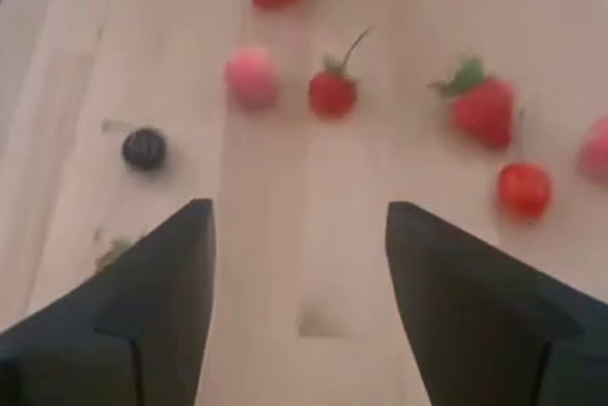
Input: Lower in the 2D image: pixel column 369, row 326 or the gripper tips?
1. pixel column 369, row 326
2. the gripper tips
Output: 1. pixel column 369, row 326
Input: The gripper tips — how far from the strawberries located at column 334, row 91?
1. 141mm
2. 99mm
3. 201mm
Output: 3. 201mm
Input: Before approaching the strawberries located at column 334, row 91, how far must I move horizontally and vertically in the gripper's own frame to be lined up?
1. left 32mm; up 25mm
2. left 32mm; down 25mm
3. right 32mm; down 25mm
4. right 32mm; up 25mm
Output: 3. right 32mm; down 25mm
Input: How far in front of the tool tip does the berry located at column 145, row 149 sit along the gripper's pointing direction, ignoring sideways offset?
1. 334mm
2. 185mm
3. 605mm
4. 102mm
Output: 2. 185mm
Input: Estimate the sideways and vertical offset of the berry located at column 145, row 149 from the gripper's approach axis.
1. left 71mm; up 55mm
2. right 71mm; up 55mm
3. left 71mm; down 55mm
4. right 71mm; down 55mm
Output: 3. left 71mm; down 55mm
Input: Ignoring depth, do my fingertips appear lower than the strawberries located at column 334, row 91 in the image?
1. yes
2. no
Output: 1. yes
